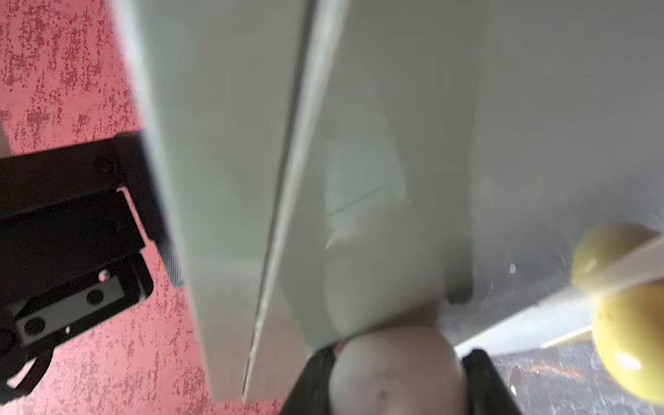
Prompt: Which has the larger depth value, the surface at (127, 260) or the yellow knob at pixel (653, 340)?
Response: The surface at (127, 260).

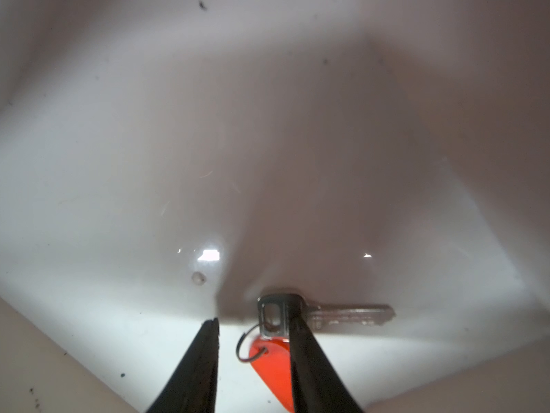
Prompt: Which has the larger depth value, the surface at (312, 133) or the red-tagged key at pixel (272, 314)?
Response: The red-tagged key at pixel (272, 314).

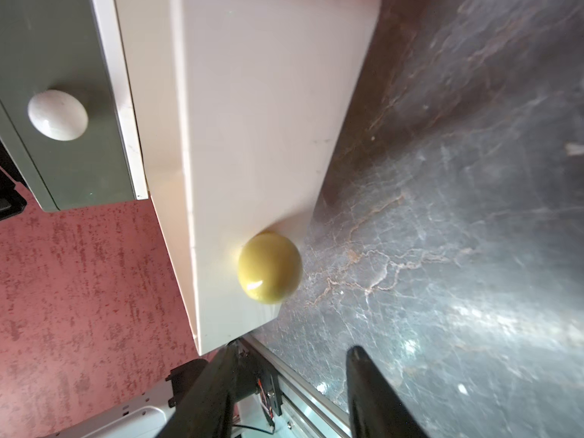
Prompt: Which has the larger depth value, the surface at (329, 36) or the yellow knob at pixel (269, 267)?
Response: The yellow knob at pixel (269, 267).

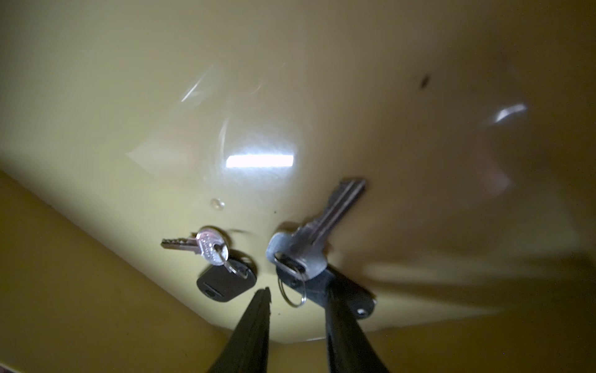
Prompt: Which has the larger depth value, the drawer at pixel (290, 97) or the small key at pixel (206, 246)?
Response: The small key.

